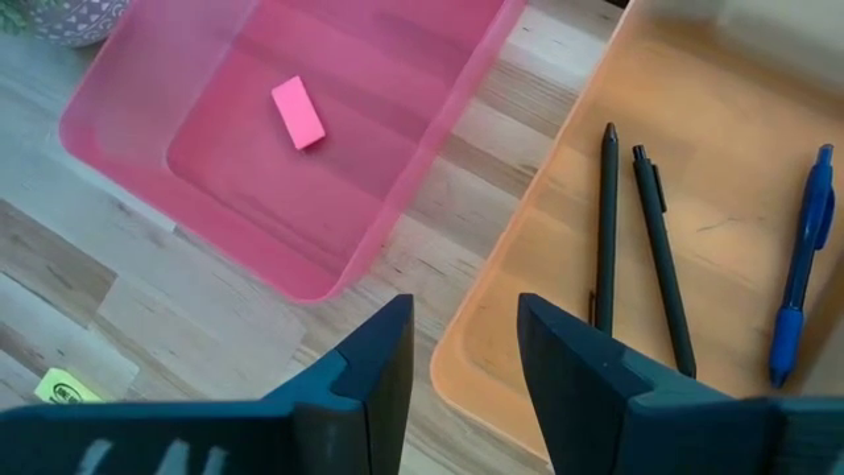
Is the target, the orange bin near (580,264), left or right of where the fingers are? right
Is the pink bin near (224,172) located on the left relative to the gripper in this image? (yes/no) yes
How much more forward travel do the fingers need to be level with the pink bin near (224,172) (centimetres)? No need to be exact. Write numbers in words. twenty centimetres
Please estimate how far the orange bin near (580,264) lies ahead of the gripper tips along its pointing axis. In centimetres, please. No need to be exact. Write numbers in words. fifteen centimetres
